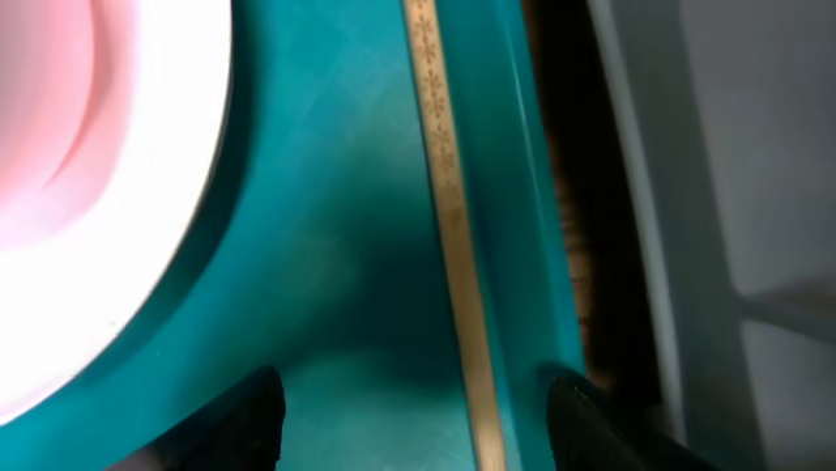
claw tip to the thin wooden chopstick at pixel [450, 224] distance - 4.0 centimeters
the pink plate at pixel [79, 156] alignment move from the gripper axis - 8.0 centimeters to the left and 4.6 centimeters up
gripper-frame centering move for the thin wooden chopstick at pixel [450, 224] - 0.9 centimeters to the right and 2.9 centimeters up
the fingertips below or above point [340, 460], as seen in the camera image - above
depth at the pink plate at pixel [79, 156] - 9.9 centimeters
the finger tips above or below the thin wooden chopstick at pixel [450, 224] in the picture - below
